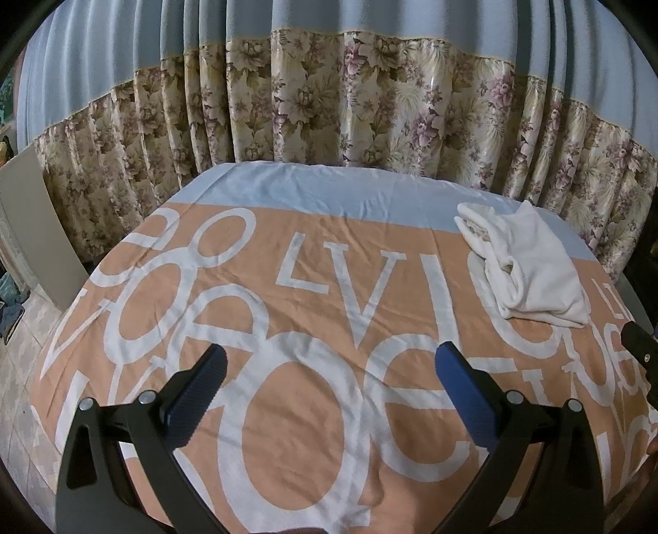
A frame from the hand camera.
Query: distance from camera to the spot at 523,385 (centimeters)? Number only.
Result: 18.6
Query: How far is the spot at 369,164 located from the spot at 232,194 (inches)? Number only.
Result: 20.1
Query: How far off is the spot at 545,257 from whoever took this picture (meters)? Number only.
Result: 0.283
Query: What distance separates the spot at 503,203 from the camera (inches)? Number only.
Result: 19.8
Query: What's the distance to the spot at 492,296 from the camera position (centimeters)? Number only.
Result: 28.4
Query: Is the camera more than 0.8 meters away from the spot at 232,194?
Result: No
